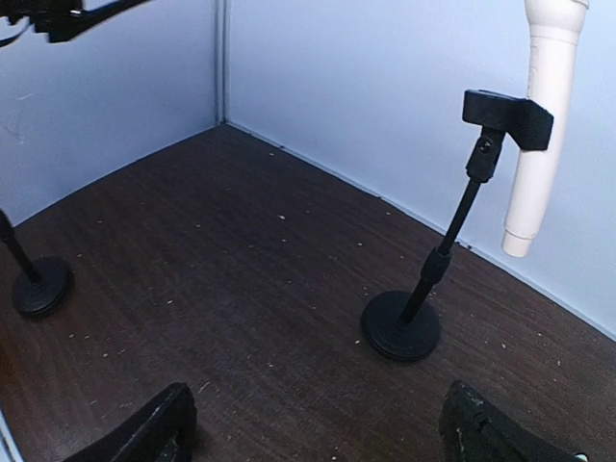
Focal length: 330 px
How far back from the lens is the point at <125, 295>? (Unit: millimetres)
395 mm
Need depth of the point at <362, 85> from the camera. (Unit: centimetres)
57 cm
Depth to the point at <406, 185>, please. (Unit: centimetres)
61 cm
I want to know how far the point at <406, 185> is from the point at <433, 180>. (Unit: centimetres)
6 cm
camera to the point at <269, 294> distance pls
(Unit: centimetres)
44 cm
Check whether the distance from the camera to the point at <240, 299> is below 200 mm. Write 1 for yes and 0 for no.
0
